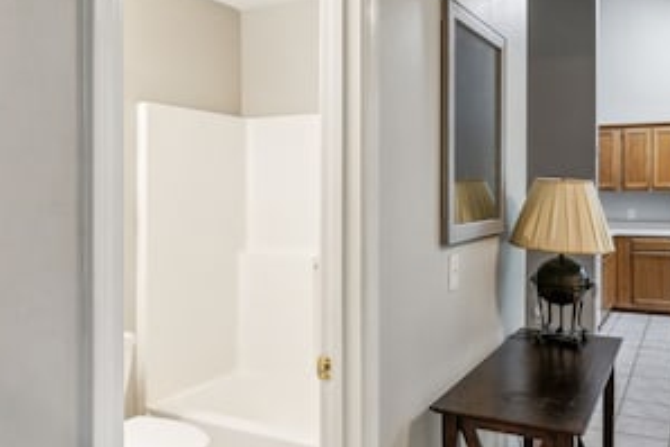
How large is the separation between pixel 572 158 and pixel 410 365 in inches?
110

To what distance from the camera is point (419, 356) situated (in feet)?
6.06

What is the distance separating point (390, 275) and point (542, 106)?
2.90 meters

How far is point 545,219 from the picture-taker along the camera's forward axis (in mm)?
2368

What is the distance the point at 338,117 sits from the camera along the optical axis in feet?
4.99

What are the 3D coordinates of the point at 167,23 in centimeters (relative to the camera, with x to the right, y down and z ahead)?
(-84, -103, 326)

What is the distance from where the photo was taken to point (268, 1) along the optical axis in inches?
140

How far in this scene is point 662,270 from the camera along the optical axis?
678cm

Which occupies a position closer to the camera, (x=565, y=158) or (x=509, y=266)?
(x=509, y=266)

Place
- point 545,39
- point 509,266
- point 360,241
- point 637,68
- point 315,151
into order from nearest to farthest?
point 360,241 → point 509,266 → point 315,151 → point 545,39 → point 637,68

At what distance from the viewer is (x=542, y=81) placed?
4107 millimetres

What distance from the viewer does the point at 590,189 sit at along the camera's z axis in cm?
238

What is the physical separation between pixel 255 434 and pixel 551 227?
4.98 ft

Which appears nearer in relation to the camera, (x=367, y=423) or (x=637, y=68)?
(x=367, y=423)

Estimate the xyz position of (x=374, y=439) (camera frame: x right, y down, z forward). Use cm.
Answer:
(10, 53, 156)

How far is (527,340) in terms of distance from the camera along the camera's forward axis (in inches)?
102

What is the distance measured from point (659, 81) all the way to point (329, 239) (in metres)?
6.84

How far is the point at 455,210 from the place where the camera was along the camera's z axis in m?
2.08

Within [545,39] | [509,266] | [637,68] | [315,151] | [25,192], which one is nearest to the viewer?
[25,192]

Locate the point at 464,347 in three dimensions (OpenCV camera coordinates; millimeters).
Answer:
(468, 438, 2214)

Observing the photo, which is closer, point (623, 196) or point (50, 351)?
point (50, 351)

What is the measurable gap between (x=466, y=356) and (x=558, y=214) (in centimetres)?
65

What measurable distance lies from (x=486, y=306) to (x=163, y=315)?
63.3 inches
